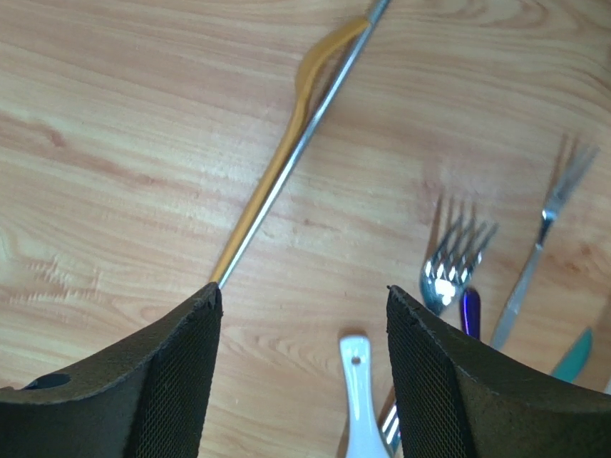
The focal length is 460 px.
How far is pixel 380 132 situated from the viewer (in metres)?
0.244

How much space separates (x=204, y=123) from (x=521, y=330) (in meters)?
0.217

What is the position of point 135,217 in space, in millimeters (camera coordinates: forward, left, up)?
(270, 100, 7)

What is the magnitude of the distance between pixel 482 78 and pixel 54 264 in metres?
0.268

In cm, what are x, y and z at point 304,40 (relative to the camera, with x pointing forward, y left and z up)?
(23.4, 0.1, 9.5)

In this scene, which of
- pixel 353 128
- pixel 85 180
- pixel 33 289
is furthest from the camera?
pixel 33 289

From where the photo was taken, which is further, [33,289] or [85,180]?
[33,289]

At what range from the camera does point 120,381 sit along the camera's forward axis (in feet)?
0.239

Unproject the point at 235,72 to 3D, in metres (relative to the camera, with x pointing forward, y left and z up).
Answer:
(0.242, 0.036, 0.082)

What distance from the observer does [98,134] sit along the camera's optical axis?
257 millimetres

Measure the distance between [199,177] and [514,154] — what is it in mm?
170

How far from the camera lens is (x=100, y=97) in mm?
251

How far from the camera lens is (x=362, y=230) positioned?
0.856 ft

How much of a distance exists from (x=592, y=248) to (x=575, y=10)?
12.3 centimetres

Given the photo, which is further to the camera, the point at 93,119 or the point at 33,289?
the point at 33,289

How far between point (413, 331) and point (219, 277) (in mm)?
181

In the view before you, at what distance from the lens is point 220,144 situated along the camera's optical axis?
0.831ft

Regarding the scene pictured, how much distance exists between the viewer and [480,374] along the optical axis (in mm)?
79

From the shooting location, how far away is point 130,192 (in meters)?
0.266

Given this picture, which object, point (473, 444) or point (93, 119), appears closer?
point (473, 444)

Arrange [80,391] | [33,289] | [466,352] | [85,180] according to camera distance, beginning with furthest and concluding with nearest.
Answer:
[33,289] > [85,180] > [466,352] > [80,391]

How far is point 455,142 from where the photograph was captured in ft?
0.796

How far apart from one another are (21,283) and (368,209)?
0.728 feet
